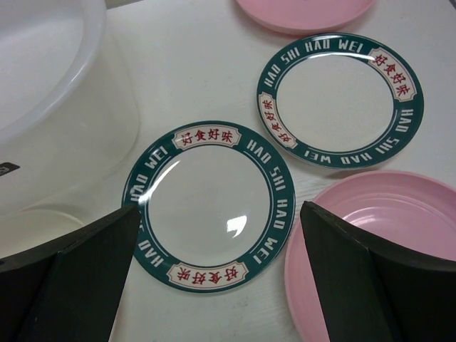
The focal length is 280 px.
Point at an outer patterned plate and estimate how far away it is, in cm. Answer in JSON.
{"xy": [211, 189], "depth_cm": 30.4}
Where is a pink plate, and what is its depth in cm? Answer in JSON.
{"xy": [407, 208], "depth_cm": 28.1}
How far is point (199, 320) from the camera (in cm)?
26.5
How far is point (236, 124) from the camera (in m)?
0.316
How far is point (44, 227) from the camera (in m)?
0.306
